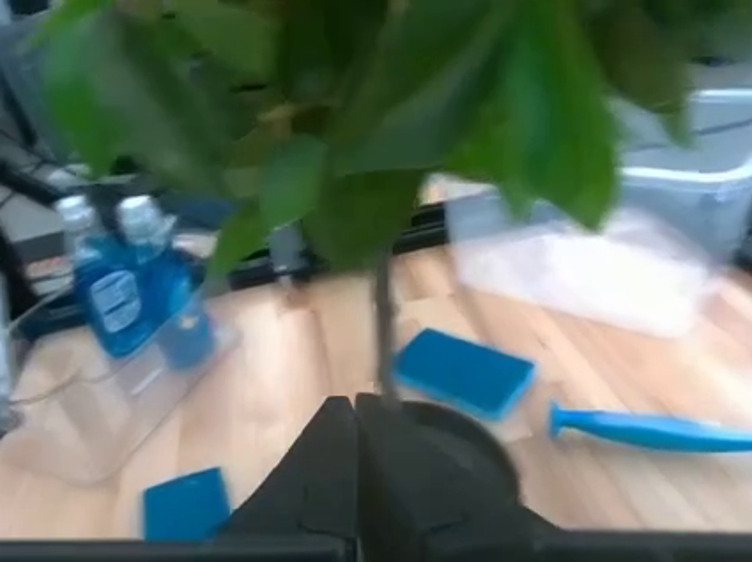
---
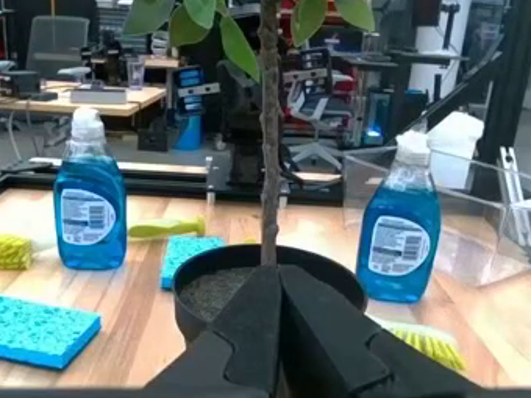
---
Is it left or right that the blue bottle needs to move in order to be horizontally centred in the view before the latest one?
Right

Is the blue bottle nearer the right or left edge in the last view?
Right

